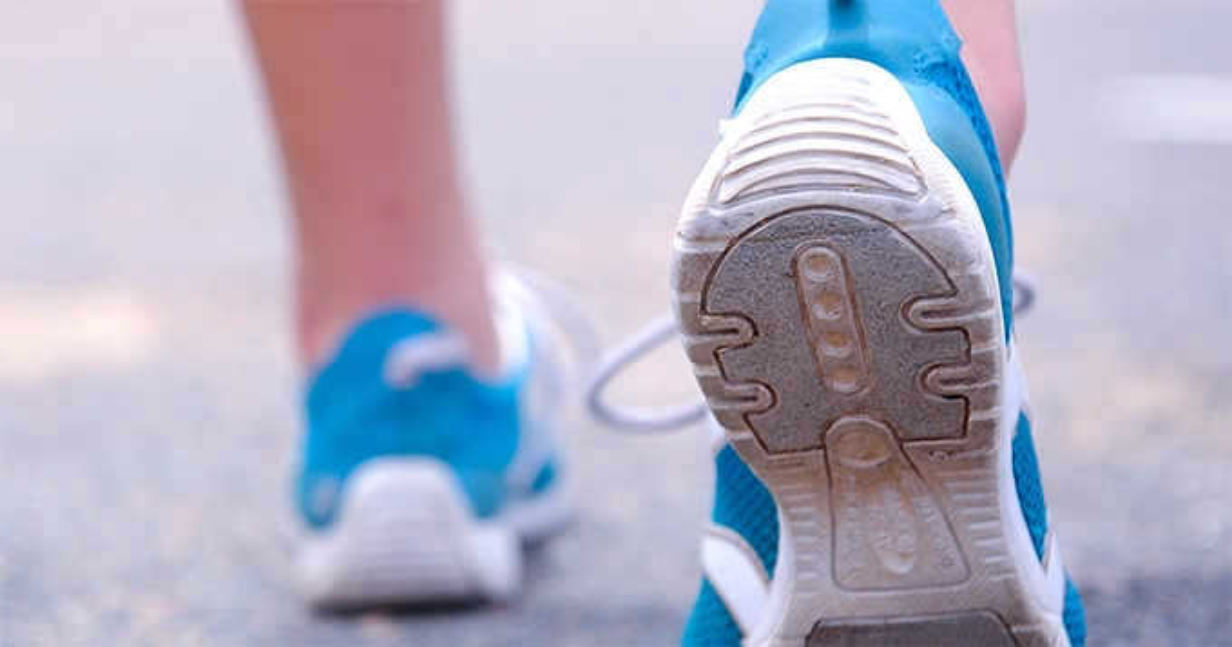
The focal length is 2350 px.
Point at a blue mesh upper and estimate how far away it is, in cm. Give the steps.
Location: (403, 421)
Edges: (308, 417), (517, 424)
Apparent size = √((517 - 308)² + (424 - 417)²) = 209 px
Real size ≈ 7.4 cm
Distance from the camera = focal length · real size / apparent size = 2350 · 7.4 / 209 = 83.2 cm
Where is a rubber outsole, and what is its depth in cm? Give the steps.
Location: (413, 540)
Edges: (298, 548), (566, 519)
Apparent size = √((566 - 298)² + (548 - 519)²) = 270 px
Real size ≈ 9.4 cm
Distance from the camera = focal length · real size / apparent size = 2350 · 9.4 / 270 = 81.8 cm
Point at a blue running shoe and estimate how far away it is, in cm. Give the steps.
Location: (430, 459)
Edges: (339, 604), (531, 292)
Apparent size = √((531 - 339)² + (604 - 292)²) = 366 px
Real size ≈ 12.9 cm
Distance from the camera = focal length · real size / apparent size = 2350 · 12.9 / 366 = 82.8 cm
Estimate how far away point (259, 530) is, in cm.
92.6
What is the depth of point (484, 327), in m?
0.85
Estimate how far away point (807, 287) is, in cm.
57.8
